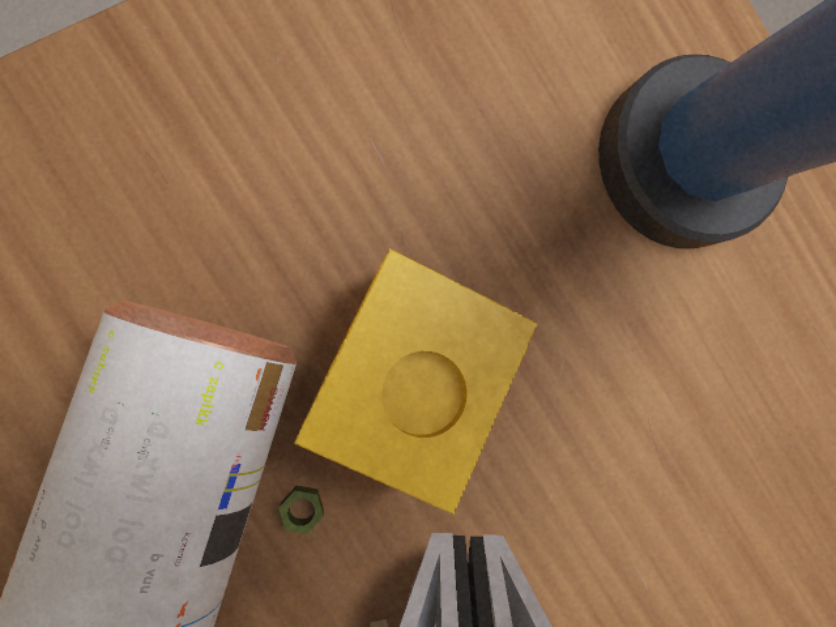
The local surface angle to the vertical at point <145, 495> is 79°.
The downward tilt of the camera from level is 80°.
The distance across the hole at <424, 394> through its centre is 1.1 inches.
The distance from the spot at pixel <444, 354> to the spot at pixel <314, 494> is 3.5 inches.
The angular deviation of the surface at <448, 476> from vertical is 90°.
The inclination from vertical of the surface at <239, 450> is 39°.
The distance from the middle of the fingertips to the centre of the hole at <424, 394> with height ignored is 1.1 inches.
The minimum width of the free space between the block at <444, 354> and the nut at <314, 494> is 1.0 inches.
